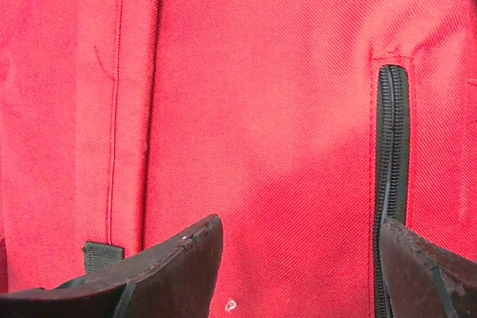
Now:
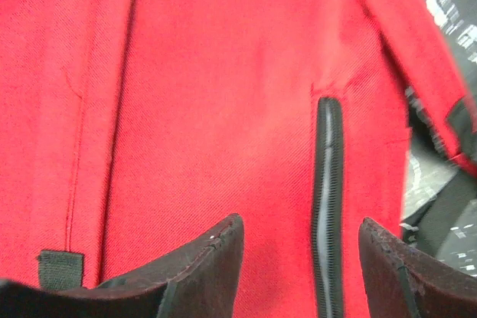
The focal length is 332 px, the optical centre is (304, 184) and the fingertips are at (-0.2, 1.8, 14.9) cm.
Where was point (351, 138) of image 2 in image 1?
[419, 118]
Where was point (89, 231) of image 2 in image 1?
[127, 223]
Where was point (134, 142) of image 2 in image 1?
[169, 128]
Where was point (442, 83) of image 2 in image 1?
out of view
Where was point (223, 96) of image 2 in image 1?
[265, 71]
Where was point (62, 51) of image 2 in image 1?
[92, 28]
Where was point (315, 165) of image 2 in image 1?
[373, 151]
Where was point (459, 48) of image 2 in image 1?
out of view
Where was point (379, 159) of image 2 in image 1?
[456, 144]
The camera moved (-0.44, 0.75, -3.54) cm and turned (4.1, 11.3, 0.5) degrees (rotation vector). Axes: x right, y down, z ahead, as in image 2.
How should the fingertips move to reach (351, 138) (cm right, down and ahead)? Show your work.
In image 1: (419, 118)
Lens distortion: small
With the camera's turn undone = (419, 118) rotated by (-4.1, -11.3, -0.5) degrees = (348, 144)
Parallax in y = 144 - 138 = 6 px, too small to triangulate
Depth by eye: about 19.3 cm
Right of the camera = (x - centre x) * depth / focal length = (351 - 304) * 19.3 / 332 = 2.7 cm
Down from the camera = (y - centre y) * depth / focal length = (138 - 184) * 19.3 / 332 = -2.7 cm
Offset = (right, down, depth) - fingertips = (2.7, -2.7, 19.3) - (-0.2, 1.8, 14.9) = (2.9, -4.5, 4.4) cm
Between the fingers? no
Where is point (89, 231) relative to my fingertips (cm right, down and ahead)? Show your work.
In image 1: (127, 223)
Lens distortion: small
With the camera's turn undone = (127, 223) rotated by (-4.1, -11.3, -0.5) degrees = (29, 257)
Parallax in x = 29 - 89 = -60 px
Pixels from centre = 29 - 304 = -275 px
Depth = (focal length * move right - pixels from centre * move ahead) / parallax = (332 * (-0.44) - (-275) * (-3.54)) / (-60) = (-146.08 - 973.5) / (-60) = -1119.58 / (-60) = 18.7 cm
Right of the camera: about -12.3 cm
Down from the camera: about 2.7 cm
Offset = (right, down, depth) - fingertips = (-12.3, 2.7, 18.7) - (-0.2, 1.8, 14.9) = (-12.1, 0.9, 3.8) cm
Between the fingers? no
